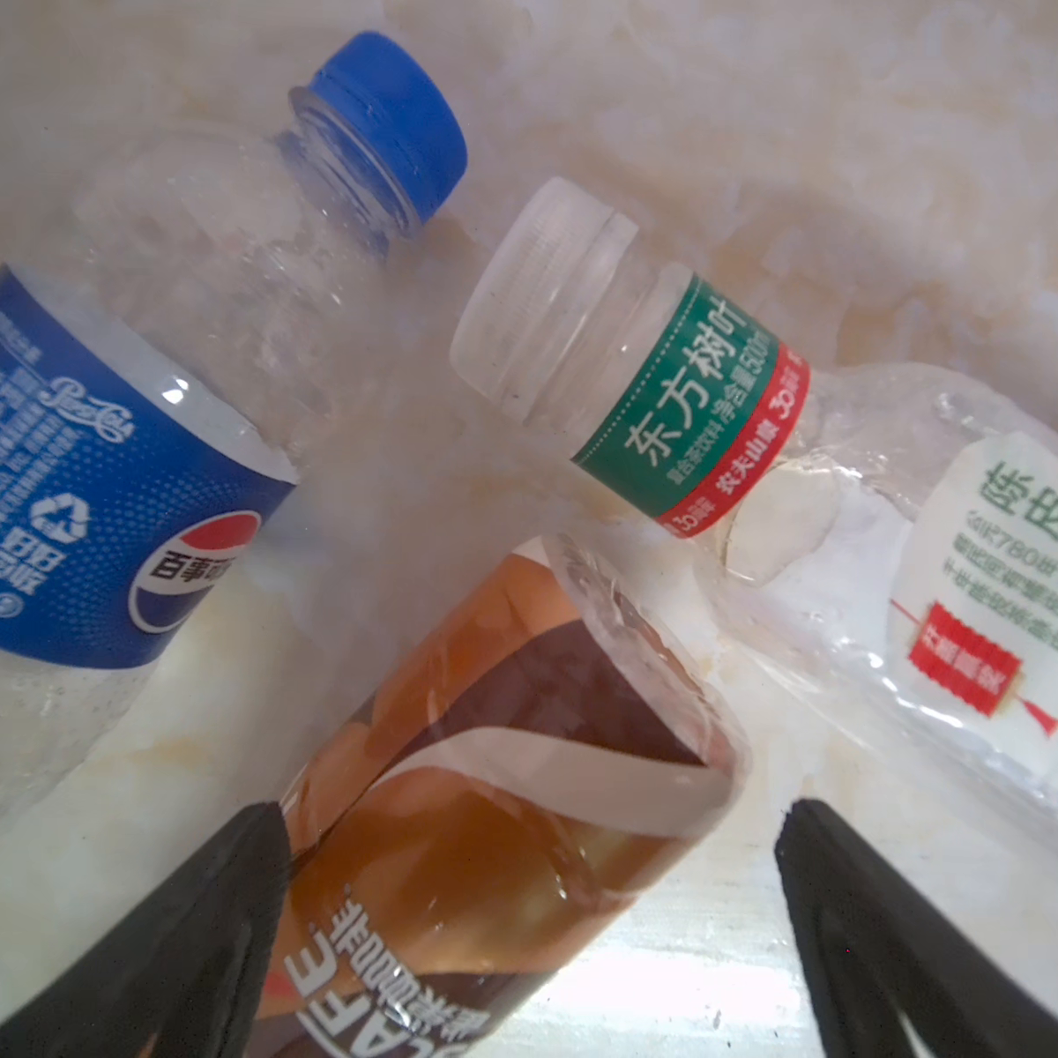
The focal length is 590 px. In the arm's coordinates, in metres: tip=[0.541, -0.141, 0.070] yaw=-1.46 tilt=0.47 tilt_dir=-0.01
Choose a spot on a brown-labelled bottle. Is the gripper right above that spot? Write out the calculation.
Brown-labelled bottle: at (498, 780)
Spot straight below the gripper: (525, 845)
Offset right in the picture: about -0.004 m
Offset up in the picture: about 0.011 m
Picture right, in the arm's axes = (cos(yaw), sin(yaw)) = (cos(-1.46), sin(-1.46)) = (0.111, -0.994)
Picture up, in the arm's axes = (-sin(yaw), cos(yaw)) = (0.994, 0.111)
Move = offset right * picture right + offset up * picture up = -0.004 * (0.111, -0.994) + 0.011 * (0.994, 0.111) = (0.010, 0.005) m
Goal = tip + move = (0.541, -0.141) + (0.010, 0.005) = (0.551, -0.136) m
Length of the move = sqrt(0.010^2 + 0.005^2) = 0.011 m
Lined up (within 0.02 m)? 0.011 < 0.02, so yes
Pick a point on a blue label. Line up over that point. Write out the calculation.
Blue label: at (41, 513)
Spot straight below the gripper: (525, 845)
Offset right in the picture: about -0.071 m
Offset up in the picture: about 0.049 m
Picture right, in the arm's axes = (cos(yaw), sin(yaw)) = (cos(-1.46), sin(-1.46)) = (0.111, -0.994)
Picture up, in the arm's axes = (-sin(yaw), cos(yaw)) = (0.994, 0.111)
Move = offset right * picture right + offset up * picture up = -0.071 * (0.111, -0.994) + 0.049 * (0.994, 0.111) = (0.041, 0.076) m
Goal = tip + move = (0.541, -0.141) + (0.041, 0.076) = (0.582, -0.065) m
Length of the move = sqrt(0.041^2 + 0.076^2) = 0.086 m
Already lined up (within 0.02 m)? 0.086 >= 0.02, so no
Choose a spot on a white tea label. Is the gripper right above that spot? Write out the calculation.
White tea label: at (1048, 659)
Spot straight below the gripper: (525, 845)
Offset right in the picture: about 0.085 m
Offset up in the picture: about 0.027 m
Picture right, in the arm's axes = (cos(yaw), sin(yaw)) = (cos(-1.46), sin(-1.46)) = (0.111, -0.994)
Picture up, in the arm's axes = (-sin(yaw), cos(yaw)) = (0.994, 0.111)
Move = offset right * picture right + offset up * picture up = 0.085 * (0.111, -0.994) + 0.027 * (0.994, 0.111) = (0.036, -0.081) m
Goal = tip + move = (0.541, -0.141) + (0.036, -0.081) = (0.577, -0.222) m
Length of the move = sqrt(0.036^2 + (-0.081)^2) = 0.089 m
Lined up (within 0.02 m)? 0.089 >= 0.02, so no
